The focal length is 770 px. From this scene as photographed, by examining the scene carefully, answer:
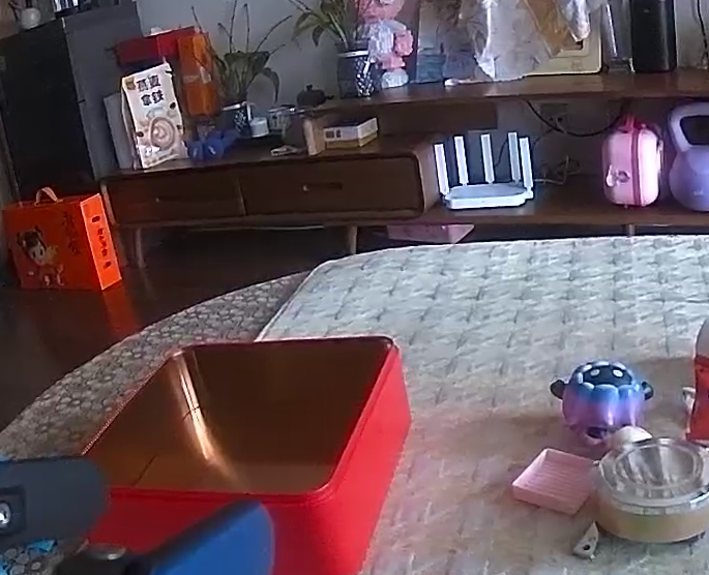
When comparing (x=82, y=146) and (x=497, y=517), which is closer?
(x=497, y=517)

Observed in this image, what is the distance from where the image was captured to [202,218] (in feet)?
7.832

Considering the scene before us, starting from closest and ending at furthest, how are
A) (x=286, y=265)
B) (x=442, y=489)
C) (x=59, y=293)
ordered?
(x=442, y=489) → (x=286, y=265) → (x=59, y=293)

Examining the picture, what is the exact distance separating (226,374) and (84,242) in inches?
80.35

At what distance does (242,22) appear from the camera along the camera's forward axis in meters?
2.431

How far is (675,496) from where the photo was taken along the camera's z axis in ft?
1.171

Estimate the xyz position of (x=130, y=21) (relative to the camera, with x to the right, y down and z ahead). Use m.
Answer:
(-0.833, -0.939, 2.577)

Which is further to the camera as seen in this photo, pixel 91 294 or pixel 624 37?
pixel 91 294

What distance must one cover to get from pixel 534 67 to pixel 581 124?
231mm

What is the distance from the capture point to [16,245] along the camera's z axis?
264.0 centimetres

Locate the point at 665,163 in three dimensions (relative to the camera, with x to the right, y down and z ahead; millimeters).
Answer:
(755, -315, 1782)

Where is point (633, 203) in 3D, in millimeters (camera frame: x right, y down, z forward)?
(679, -213, 1802)

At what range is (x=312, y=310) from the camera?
0.756m

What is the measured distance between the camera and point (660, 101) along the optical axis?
69.70 inches

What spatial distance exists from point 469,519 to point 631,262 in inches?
15.79

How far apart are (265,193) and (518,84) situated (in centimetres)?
78.5

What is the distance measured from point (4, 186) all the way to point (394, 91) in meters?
1.706

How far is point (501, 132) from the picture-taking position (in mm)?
2050

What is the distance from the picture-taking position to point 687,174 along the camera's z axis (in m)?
1.706

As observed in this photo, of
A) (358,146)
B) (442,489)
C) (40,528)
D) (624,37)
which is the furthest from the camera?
(358,146)

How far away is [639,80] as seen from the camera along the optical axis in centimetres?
178.3

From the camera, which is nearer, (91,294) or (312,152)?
(312,152)

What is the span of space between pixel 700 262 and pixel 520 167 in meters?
1.384
